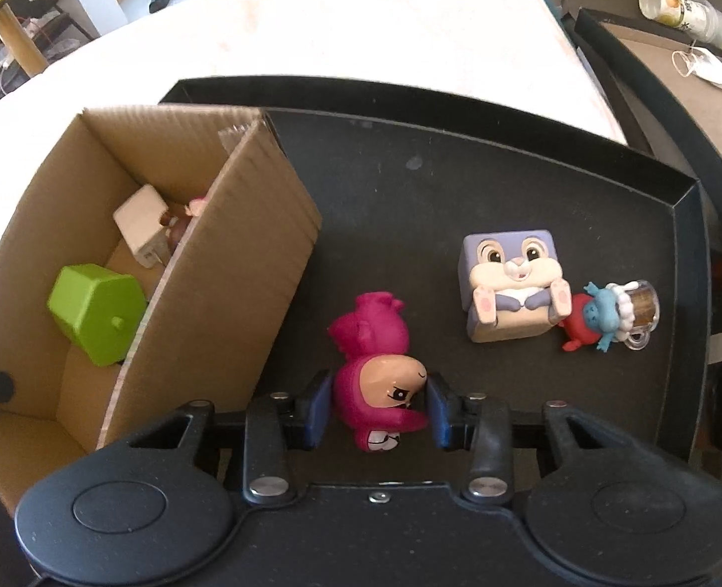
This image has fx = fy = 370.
Depth reading at the surface at (380, 507) (cm)? 5.3 cm
In terms of distance to the camera, which is greater: the surface at (490, 144) or the surface at (445, 370)? The surface at (490, 144)
the depth at the surface at (432, 243) (cm)? 20.2 cm
Ranking the surface at (257, 358) and the surface at (507, 419) by distance from the camera, which comes out farther? The surface at (257, 358)
Roughly how far is the surface at (507, 419) from the surface at (346, 226) in the actual scene (cm)? 15.6 cm
Give me the range from the camera to the surface at (346, 226). Report lengths in cm. 21.3 cm
